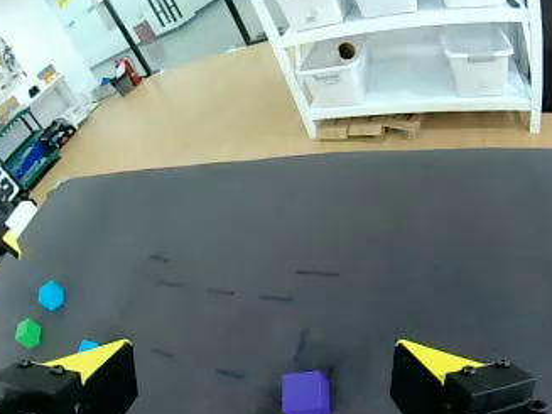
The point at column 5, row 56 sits 3.10 m from the camera.
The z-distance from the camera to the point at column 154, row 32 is 3.59 m.
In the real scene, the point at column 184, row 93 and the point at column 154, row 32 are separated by 1.09 m, point to point.
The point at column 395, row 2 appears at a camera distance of 1.17 m.
